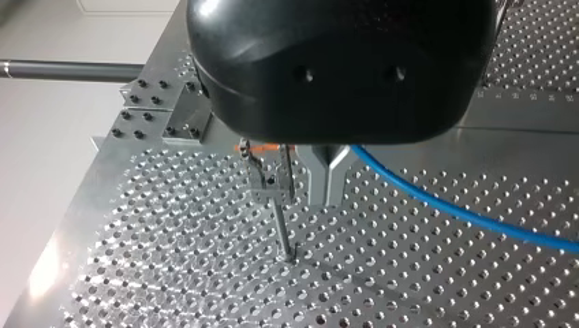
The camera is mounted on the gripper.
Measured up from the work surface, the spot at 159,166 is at 0.0 inches.
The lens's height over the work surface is 14.6 inches.
